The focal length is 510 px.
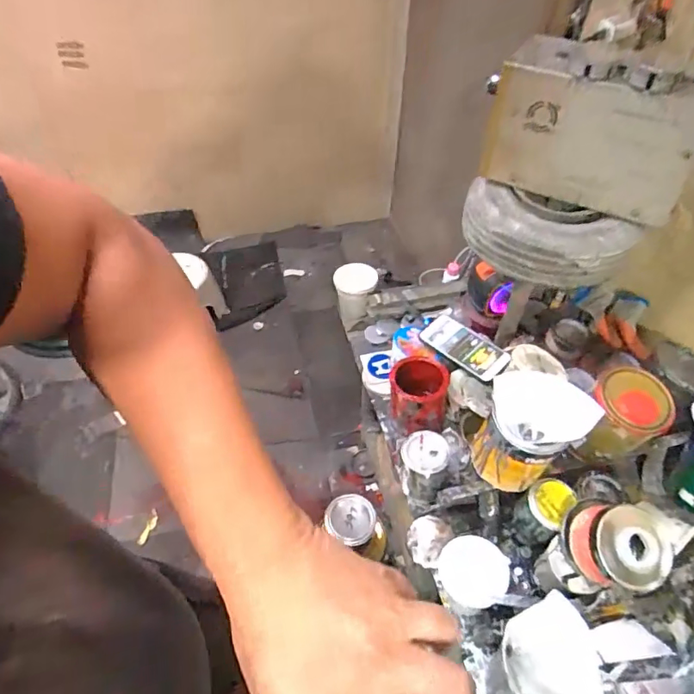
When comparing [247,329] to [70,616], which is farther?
[247,329]

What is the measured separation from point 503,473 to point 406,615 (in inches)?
19.32

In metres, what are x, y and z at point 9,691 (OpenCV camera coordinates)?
(-0.135, 0.138, 0.203)

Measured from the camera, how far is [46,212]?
0.288 meters

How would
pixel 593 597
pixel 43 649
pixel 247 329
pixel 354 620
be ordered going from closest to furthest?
pixel 43 649, pixel 354 620, pixel 593 597, pixel 247 329

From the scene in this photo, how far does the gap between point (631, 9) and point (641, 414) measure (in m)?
0.679

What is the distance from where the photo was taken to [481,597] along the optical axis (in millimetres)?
702

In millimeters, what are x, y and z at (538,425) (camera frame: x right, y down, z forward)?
(275, 113, 727)

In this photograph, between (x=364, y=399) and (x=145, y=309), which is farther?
(x=364, y=399)

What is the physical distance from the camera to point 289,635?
10.96 inches

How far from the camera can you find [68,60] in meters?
1.717

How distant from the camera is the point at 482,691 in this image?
2.242 feet

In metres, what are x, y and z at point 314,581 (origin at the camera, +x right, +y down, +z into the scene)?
(-0.018, 0.133, 0.286)

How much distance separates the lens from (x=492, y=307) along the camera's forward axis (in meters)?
1.019

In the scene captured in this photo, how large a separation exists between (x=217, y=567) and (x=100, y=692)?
0.248 ft

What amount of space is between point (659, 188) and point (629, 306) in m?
0.388

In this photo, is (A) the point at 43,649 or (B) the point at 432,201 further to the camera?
(B) the point at 432,201

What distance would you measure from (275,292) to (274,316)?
0.114 metres

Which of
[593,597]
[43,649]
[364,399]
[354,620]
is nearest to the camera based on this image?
[43,649]

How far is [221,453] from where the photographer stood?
30.2 centimetres

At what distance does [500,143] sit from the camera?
2.311 feet

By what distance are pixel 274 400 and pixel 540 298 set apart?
0.951m

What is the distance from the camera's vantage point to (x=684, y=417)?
840 mm
